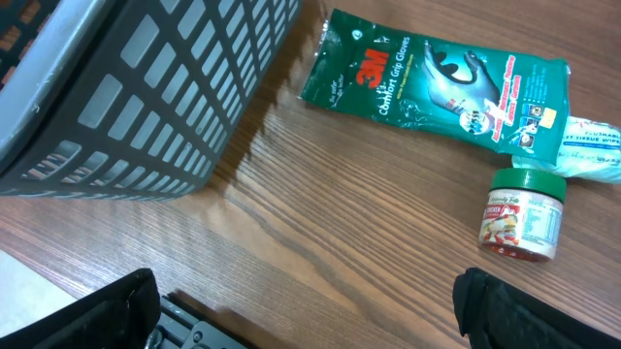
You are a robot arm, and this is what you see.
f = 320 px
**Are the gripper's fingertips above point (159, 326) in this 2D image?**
Yes

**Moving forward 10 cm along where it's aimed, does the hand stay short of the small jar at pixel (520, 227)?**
Yes

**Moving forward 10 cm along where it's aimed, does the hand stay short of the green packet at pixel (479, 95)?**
Yes

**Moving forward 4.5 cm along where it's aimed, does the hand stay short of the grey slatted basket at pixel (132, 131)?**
Yes

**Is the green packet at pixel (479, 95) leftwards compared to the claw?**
No

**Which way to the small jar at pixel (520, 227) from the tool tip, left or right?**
Right

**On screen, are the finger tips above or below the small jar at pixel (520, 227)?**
Below

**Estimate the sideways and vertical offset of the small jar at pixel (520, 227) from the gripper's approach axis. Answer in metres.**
Right: 0.20 m / down: 0.11 m

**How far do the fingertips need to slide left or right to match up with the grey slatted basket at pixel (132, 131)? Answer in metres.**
Left: 0.11 m

